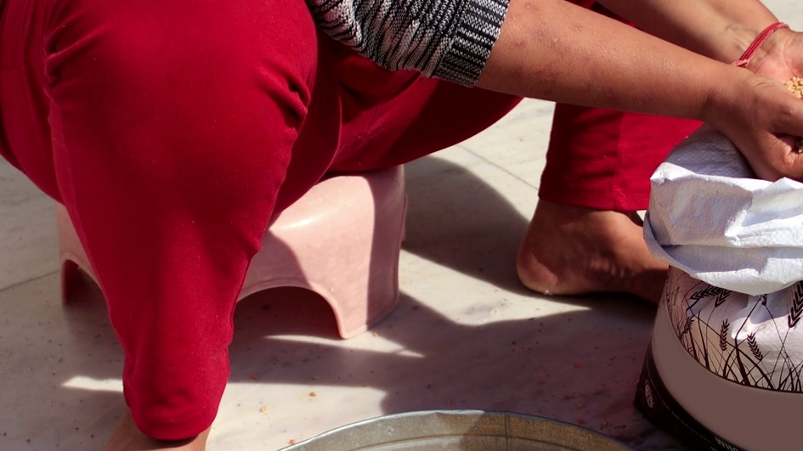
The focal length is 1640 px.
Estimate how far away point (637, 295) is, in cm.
147.3
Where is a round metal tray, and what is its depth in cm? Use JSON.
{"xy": [431, 449], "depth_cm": 124.5}
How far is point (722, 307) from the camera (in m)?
1.158
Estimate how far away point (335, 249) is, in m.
1.407
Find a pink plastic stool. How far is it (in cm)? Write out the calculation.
Position in the image: (316, 247)
Edges: (62, 260), (401, 244)
Size in pixels = sqrt((401 - 62)^2 + (260 - 244)^2) = 339 px
True size ≈ 29.4 cm
Distance = focal length * true size / size in pixels = 1640 * 29.4 / 339 = 142.2 cm
